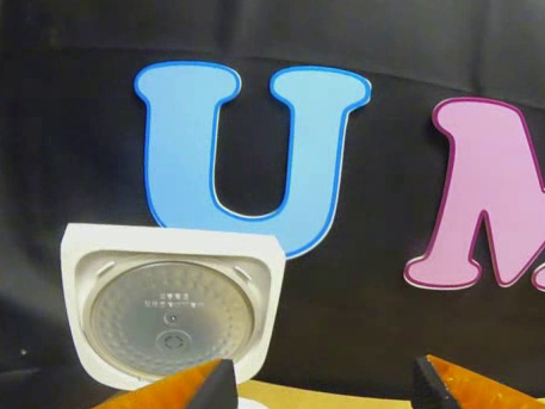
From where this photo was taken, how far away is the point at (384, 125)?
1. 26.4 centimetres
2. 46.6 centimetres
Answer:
2
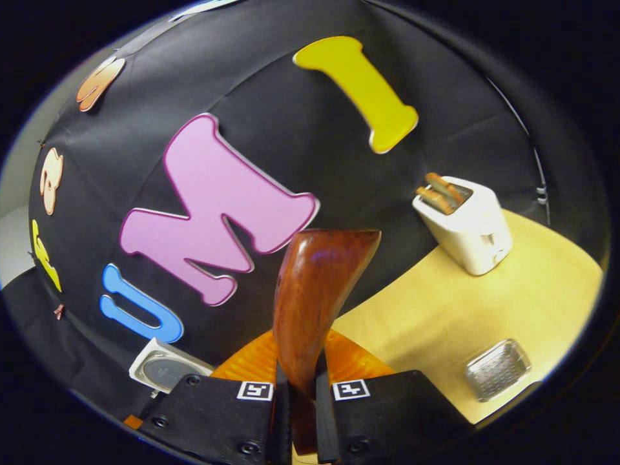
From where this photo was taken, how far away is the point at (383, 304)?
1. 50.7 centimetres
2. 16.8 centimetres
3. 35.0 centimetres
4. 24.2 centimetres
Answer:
1
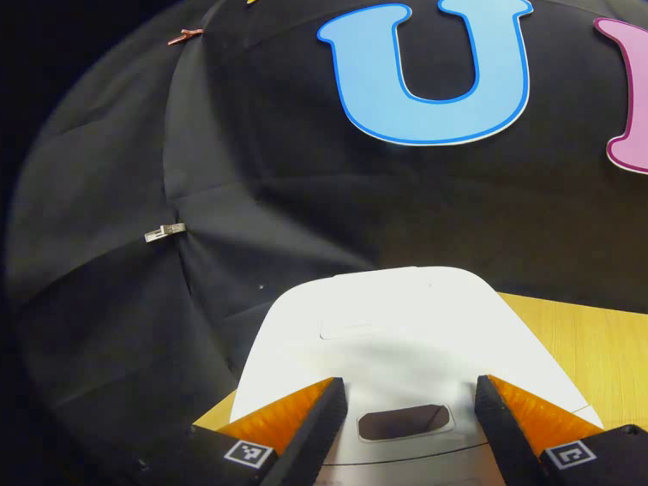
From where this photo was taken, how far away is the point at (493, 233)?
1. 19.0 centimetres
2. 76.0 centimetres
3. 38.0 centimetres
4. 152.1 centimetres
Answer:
3
